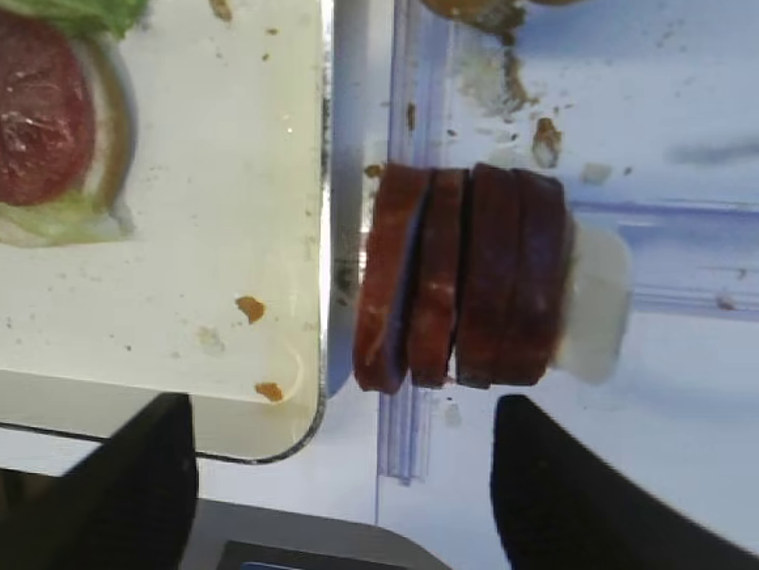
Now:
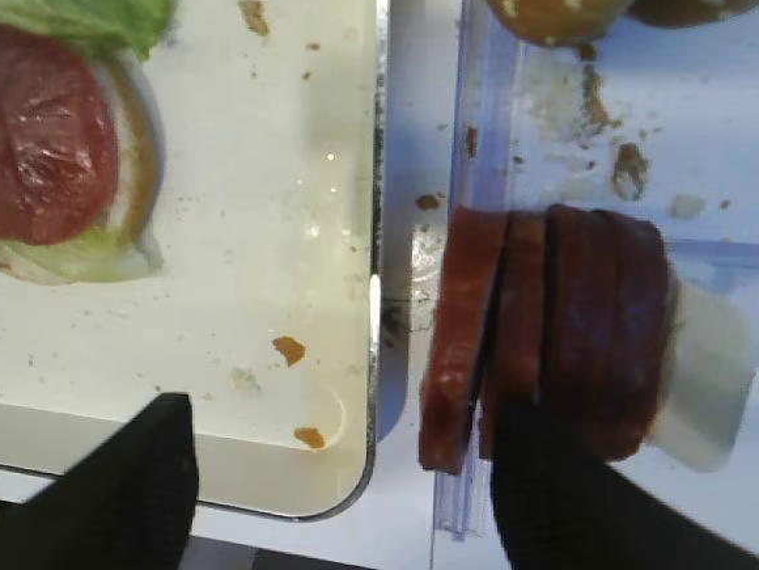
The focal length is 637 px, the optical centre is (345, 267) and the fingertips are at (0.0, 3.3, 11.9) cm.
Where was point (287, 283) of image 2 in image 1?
[248, 246]
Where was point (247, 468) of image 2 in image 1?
[212, 419]
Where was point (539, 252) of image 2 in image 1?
[457, 196]
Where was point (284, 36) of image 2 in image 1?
[246, 21]
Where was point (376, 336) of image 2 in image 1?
[327, 291]
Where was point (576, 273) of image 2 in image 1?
[486, 212]
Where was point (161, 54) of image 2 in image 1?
[136, 36]
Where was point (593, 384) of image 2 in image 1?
[501, 308]
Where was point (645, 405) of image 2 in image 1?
[547, 328]
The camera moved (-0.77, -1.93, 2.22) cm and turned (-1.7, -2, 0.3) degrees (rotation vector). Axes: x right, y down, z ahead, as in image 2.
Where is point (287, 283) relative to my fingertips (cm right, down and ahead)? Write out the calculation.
Match in image 1: (248, 246)
Lens distortion: small
Corrected for the turn = (248, 246) rotated by (1.7, 2, -0.3) degrees = (270, 228)
Shift in y = 228 - 283 = -55 px
Pixels from centre = 228 - 267 = -39 px
Depth = (focal length · move down - pixels from centre · move ahead) / shift = (637 · (-1.93) - (-39) · 2.22) / (-55) = (-1229.41 - (-86.58)) / (-55) = -1142.83 / (-55) = 20.8 cm
Right of the camera = (x - centre x) · depth / focal length = (287 - 345) · 20.8 / 637 = -1.9 cm
Down from the camera = (y - centre y) · depth / focal length = (283 - 267) · 20.8 / 637 = 0.5 cm
Offset = (right, down, depth) - fingertips = (-1.9, 0.5, 20.8) - (0.0, 3.3, 11.9) = (-1.9, -2.8, 8.9) cm
Would closing now pinch that exact spot? no
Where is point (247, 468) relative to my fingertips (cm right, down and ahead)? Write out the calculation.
Match in image 1: (212, 419)
Lens distortion: small
Corrected for the turn = (212, 419) rotated by (1.7, 2, -0.3) degrees = (237, 399)
Shift in y = 399 - 468 = -69 px
Pixels from centre = 399 - 267 = 132 px
Depth = (focal length · move down - pixels from centre · move ahead) / shift = (637 · (-1.93) - 132 · 2.22) / (-69) = (-1229.41 - 293.04) / (-69) = -1522.45 / (-69) = 22.1 cm
Right of the camera = (x - centre x) · depth / focal length = (247 - 345) · 22.1 / 637 = -3.4 cm
Down from the camera = (y - centre y) · depth / focal length = (468 - 267) · 22.1 / 637 = 7.0 cm
Offset = (right, down, depth) - fingertips = (-3.4, 7.0, 22.1) - (0.0, 3.3, 11.9) = (-3.4, 3.7, 10.2) cm
Would closing now pinch that exact spot? no
